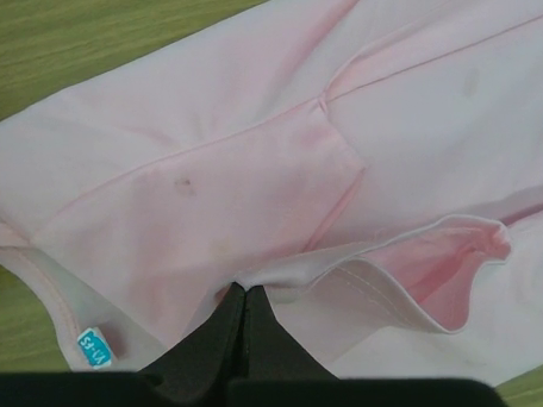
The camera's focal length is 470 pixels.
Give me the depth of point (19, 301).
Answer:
about 264 millimeters
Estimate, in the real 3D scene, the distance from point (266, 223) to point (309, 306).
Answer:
about 58 millimeters
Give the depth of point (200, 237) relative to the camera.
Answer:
about 269 millimeters
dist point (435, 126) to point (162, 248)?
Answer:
about 175 millimeters
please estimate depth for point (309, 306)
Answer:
about 236 millimeters
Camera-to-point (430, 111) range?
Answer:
about 280 millimeters
